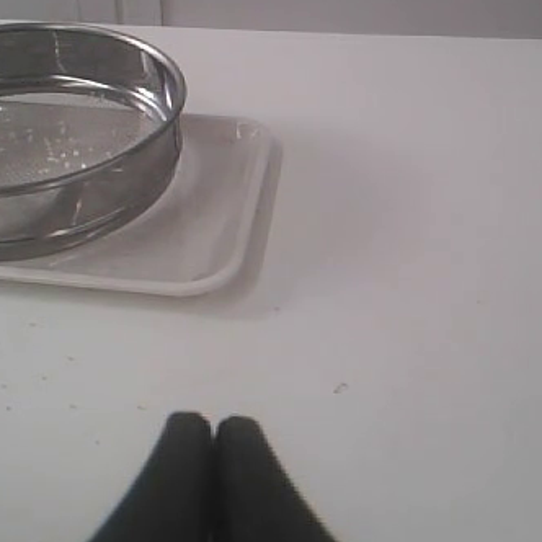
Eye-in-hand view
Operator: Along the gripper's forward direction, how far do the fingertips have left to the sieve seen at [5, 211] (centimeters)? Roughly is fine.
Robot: 30
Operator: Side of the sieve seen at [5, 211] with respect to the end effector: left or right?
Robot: left
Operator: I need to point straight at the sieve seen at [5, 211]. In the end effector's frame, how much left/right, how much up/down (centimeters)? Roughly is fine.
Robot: left: 10 and down: 5
